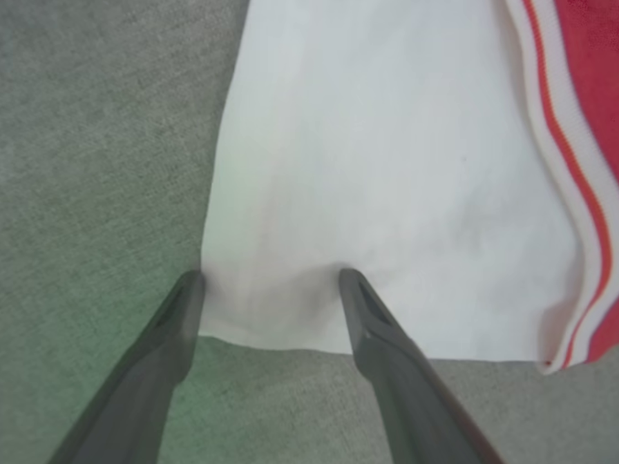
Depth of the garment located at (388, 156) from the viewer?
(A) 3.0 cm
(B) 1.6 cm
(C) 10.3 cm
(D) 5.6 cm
(C) 10.3 cm
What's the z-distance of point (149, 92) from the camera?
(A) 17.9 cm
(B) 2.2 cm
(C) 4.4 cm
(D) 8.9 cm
(D) 8.9 cm
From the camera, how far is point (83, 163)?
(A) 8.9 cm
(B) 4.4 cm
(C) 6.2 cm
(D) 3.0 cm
(A) 8.9 cm
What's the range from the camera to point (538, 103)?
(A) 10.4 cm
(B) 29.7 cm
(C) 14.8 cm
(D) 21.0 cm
(A) 10.4 cm
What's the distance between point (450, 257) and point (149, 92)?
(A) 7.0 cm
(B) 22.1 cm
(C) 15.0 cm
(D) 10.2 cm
(D) 10.2 cm
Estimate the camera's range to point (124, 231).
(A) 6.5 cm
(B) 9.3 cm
(B) 9.3 cm
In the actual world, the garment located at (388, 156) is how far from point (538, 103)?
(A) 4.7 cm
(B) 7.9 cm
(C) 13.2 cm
(A) 4.7 cm
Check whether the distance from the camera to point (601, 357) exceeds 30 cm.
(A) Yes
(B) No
(B) No
